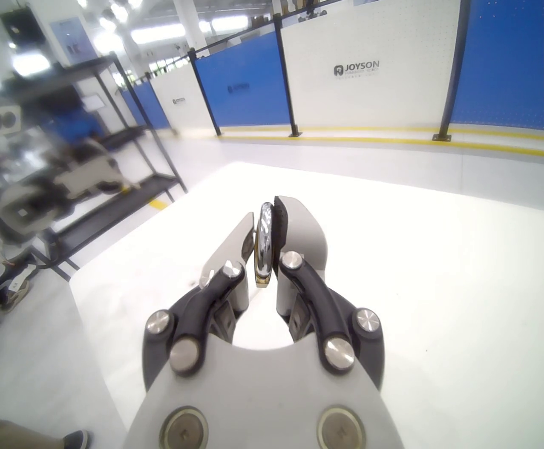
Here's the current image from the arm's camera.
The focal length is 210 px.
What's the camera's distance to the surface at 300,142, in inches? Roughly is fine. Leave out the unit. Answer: 89
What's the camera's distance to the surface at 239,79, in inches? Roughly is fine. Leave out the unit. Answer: 97
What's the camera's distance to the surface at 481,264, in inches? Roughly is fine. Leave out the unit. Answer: 11
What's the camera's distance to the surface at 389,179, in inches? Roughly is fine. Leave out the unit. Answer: 57
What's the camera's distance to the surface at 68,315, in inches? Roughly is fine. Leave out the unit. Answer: 49
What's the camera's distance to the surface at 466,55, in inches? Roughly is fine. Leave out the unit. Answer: 50
